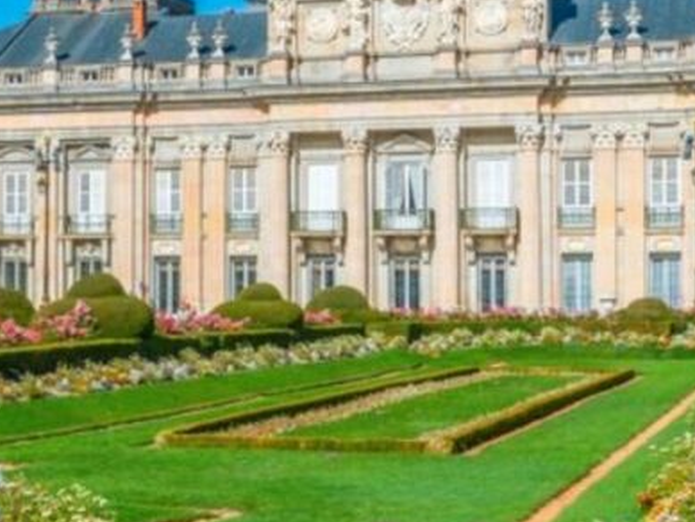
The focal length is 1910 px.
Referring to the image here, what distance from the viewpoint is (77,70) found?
2223 inches

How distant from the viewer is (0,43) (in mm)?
59172

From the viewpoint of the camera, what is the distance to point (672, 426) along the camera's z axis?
23725mm

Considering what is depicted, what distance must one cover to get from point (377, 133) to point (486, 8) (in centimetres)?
466

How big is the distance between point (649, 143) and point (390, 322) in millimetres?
9805

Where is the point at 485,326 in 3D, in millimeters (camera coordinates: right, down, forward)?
(3349, 1588, 47044)

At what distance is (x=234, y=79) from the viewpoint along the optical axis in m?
55.4

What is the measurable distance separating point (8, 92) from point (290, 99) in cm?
896

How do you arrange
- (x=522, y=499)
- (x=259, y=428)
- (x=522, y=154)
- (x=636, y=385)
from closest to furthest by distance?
(x=522, y=499) < (x=259, y=428) < (x=636, y=385) < (x=522, y=154)

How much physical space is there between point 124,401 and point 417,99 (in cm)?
2707

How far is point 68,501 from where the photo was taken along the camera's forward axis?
13.3 meters

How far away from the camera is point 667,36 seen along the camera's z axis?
53065 mm

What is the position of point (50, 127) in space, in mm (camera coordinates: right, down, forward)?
(-8860, -3975, 56480)

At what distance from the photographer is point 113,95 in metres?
55.7

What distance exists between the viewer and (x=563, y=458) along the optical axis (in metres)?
20.2

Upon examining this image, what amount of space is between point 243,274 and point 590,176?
10362 millimetres

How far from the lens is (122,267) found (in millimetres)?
55695

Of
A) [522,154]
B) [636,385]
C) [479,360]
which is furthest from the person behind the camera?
[522,154]

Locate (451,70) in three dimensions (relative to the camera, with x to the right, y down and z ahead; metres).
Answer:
(2.87, -5.30, 53.18)

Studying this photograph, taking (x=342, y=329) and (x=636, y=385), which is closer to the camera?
(x=636, y=385)

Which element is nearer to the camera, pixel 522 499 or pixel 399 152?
pixel 522 499

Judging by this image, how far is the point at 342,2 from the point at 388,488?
37836 mm

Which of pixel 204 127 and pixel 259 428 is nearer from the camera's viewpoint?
pixel 259 428
